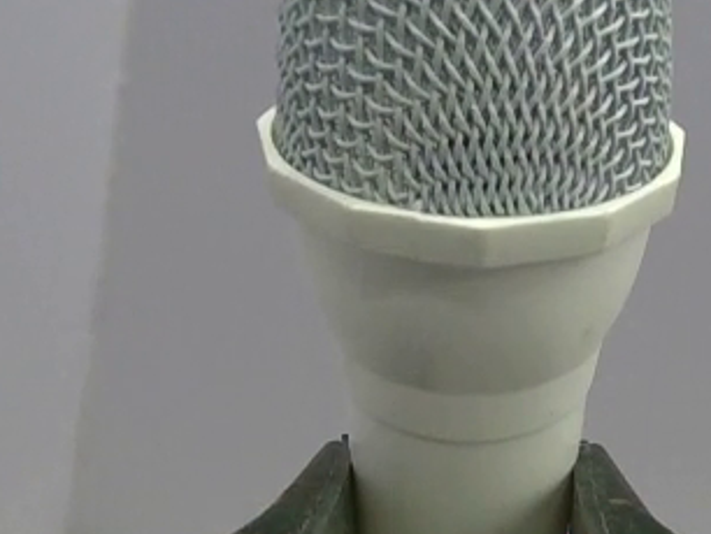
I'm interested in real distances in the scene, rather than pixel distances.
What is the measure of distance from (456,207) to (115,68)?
19.49 inches

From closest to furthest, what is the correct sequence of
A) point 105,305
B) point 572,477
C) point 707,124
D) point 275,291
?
1. point 572,477
2. point 707,124
3. point 275,291
4. point 105,305

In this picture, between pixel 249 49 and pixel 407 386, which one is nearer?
pixel 407 386

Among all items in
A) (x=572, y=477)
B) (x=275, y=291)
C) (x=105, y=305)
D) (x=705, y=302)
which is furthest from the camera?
(x=105, y=305)

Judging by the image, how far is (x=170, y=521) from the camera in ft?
2.28

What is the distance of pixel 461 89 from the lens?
0.291 ft

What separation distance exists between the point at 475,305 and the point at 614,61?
29 millimetres

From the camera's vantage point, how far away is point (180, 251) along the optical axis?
59.8 centimetres

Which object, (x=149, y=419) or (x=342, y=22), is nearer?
(x=342, y=22)

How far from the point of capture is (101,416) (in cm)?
67.4

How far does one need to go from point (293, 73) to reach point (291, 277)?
0.48 metres

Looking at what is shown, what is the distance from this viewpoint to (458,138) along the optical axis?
90 millimetres

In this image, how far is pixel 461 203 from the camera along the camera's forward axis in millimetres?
91

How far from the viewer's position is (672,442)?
0.54m

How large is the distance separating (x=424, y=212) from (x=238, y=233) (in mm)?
494

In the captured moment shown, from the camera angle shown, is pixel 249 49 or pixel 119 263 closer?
pixel 249 49

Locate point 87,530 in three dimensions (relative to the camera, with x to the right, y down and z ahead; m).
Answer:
(-0.204, 0.204, 0.725)

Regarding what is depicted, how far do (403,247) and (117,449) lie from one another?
2.060ft

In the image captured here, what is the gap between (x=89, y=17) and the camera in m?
0.51

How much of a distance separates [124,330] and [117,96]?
0.520 ft

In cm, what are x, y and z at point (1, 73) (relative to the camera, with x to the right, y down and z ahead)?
(-15.9, -8.7, 45.6)

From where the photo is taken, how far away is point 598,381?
0.54m

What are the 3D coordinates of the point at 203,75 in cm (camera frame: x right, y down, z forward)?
(-8.3, -10.7, 54.8)
